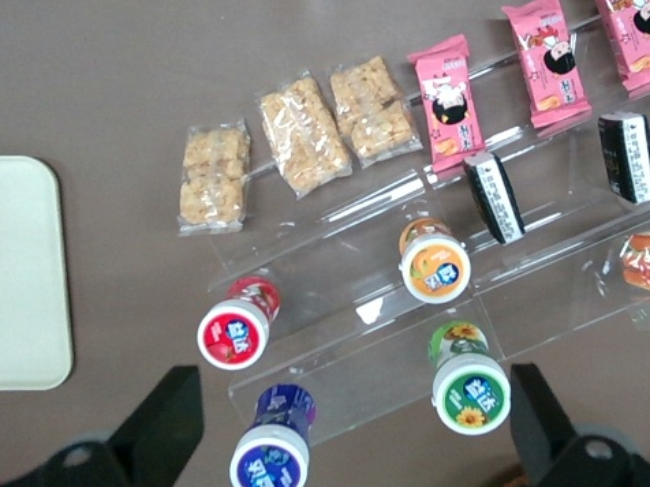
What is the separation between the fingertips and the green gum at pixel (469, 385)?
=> I estimate 23.9 cm.
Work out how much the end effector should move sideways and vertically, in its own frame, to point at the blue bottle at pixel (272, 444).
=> The in-plane displacement from the gripper axis to the blue bottle at pixel (272, 444) amounts to 7.7 cm to the left and 15.4 cm down.
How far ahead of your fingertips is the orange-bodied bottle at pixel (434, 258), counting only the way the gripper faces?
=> The orange-bodied bottle at pixel (434, 258): 26.1 cm.
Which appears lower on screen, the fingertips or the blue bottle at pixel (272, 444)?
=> In the photo, the blue bottle at pixel (272, 444) appears lower than the fingertips.
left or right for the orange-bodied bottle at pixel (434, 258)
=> Pretty sure it's right.
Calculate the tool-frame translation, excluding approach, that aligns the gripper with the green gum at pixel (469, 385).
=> The in-plane displacement from the gripper axis to the green gum at pixel (469, 385) amounts to 6.1 cm to the right and 11.2 cm down.
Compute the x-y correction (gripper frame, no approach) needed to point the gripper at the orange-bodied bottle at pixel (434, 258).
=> The gripper should go 4.1 cm to the right and 3.5 cm down.
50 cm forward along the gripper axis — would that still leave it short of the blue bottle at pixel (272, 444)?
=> no
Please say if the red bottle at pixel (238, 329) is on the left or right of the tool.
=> Left for the red bottle at pixel (238, 329).
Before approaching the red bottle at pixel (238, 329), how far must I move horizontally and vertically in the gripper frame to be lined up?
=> To line the gripper up with the red bottle at pixel (238, 329) in its own frame, it should move 11.7 cm to the left and 9.3 cm down.
